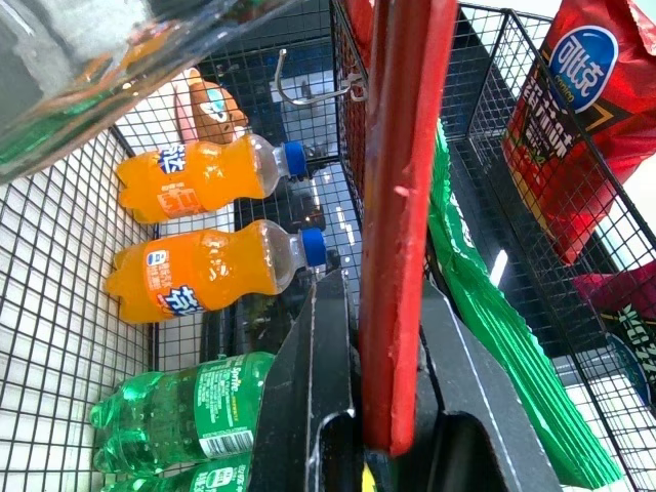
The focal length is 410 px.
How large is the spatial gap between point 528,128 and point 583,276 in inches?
4.74

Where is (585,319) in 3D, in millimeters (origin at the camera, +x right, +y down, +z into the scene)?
(193, 54, 300)

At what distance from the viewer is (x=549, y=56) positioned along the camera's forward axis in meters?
0.28

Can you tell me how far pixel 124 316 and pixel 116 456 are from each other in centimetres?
9.9

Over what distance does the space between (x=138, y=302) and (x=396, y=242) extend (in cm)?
27.8

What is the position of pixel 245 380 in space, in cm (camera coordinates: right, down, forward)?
(-4.8, 8.1, 24.3)

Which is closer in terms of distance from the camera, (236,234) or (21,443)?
(21,443)

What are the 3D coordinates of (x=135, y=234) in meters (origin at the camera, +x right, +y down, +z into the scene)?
(-0.168, -0.011, 0.358)

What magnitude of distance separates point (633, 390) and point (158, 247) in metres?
0.34

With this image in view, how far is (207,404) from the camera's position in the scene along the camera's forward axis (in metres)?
0.24

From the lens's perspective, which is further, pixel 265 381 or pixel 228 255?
pixel 228 255

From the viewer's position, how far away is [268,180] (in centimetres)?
35.8

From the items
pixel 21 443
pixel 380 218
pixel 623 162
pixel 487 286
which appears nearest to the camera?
pixel 380 218

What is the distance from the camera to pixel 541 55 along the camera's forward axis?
0.28 m

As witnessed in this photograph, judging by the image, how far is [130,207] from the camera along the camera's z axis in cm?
33.7

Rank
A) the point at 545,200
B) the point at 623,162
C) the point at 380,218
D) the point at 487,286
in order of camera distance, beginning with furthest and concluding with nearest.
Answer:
the point at 545,200 → the point at 623,162 → the point at 487,286 → the point at 380,218

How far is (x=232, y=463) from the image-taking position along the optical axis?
223mm

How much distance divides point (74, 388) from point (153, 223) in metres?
0.18

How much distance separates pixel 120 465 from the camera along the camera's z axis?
0.24 m

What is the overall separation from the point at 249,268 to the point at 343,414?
244 mm

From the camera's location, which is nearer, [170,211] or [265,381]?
[265,381]

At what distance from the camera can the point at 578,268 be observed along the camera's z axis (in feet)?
1.02

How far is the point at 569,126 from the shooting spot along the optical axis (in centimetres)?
26.7
